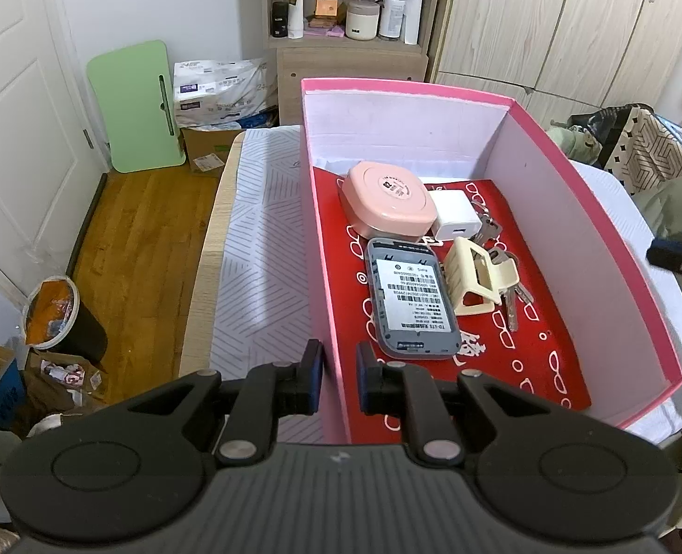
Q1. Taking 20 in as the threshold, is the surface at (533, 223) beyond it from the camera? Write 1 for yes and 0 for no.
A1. 0

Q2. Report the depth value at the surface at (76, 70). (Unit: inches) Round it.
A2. ~36 in

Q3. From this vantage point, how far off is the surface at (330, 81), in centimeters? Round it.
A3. ~26 cm

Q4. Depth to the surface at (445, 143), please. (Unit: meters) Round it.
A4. ~0.32 m

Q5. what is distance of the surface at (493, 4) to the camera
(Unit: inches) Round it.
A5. ~27 in

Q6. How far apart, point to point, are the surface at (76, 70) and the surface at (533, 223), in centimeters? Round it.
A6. ~158 cm

